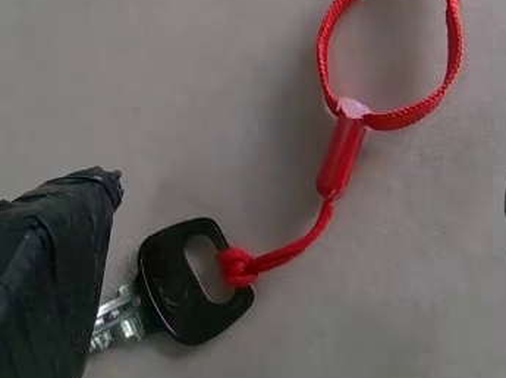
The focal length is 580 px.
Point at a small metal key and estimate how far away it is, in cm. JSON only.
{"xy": [165, 299], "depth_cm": 12.1}
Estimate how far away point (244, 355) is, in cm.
11.9
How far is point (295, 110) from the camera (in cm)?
13.4
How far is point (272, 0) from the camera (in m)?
0.14
